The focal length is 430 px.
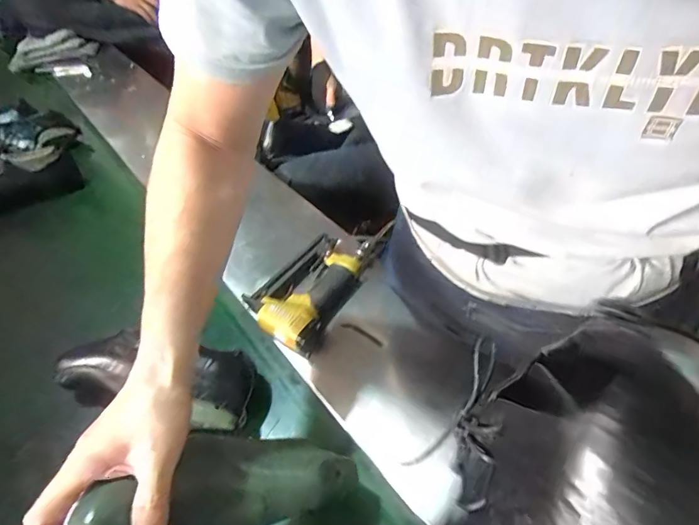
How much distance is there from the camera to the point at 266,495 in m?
0.366

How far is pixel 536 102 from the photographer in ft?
0.792

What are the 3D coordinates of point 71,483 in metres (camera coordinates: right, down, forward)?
(-0.189, 0.149, 0.289)

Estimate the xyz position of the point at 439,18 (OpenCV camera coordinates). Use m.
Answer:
(0.047, -0.128, 0.224)

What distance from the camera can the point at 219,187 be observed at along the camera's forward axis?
389 mm

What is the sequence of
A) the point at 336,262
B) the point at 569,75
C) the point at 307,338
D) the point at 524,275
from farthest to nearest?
the point at 336,262
the point at 307,338
the point at 524,275
the point at 569,75

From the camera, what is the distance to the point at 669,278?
0.364 metres

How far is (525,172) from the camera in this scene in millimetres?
285

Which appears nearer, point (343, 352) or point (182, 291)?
point (182, 291)

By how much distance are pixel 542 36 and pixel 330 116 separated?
92.4 cm

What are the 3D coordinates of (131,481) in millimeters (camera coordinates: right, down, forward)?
(-155, 155, 302)

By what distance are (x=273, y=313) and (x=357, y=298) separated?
136mm

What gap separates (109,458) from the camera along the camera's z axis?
0.974 feet

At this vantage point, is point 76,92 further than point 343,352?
Yes

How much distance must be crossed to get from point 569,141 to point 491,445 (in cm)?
18.0

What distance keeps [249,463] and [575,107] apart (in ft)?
1.202

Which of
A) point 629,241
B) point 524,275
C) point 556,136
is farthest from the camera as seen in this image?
point 524,275

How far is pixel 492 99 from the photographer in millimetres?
250

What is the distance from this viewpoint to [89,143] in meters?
1.177

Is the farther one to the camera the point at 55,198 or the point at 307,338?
the point at 55,198

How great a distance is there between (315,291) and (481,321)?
0.260 metres

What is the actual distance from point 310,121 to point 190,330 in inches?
31.46

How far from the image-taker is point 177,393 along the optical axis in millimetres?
319
